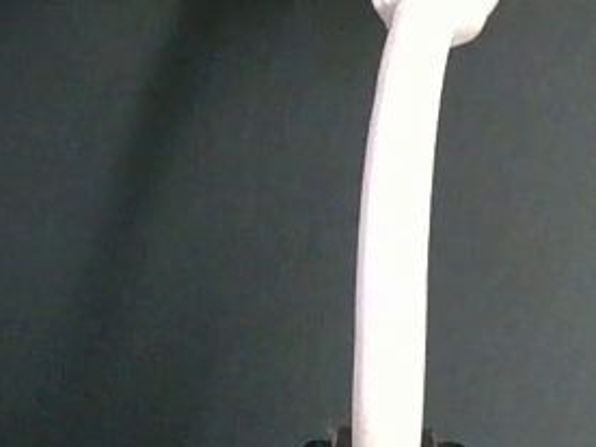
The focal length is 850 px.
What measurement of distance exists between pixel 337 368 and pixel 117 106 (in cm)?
6.9

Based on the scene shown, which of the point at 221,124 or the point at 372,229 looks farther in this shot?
the point at 221,124

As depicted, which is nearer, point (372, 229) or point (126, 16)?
point (372, 229)

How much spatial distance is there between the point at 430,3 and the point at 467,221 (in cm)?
8.0

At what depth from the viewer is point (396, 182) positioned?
86mm

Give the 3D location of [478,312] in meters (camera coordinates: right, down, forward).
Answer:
(0.036, 0.017, 0.166)

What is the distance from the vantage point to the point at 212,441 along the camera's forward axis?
0.17 m

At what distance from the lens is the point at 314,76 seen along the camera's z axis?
6.72 inches

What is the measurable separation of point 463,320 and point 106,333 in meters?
0.07

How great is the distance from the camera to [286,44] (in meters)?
0.17

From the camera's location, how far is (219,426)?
0.567 ft

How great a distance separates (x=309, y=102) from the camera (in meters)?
0.17

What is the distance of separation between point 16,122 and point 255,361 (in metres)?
0.07

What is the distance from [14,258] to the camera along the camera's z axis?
0.18 meters

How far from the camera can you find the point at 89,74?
0.18 metres

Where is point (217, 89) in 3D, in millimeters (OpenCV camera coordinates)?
(-16, -27, 173)
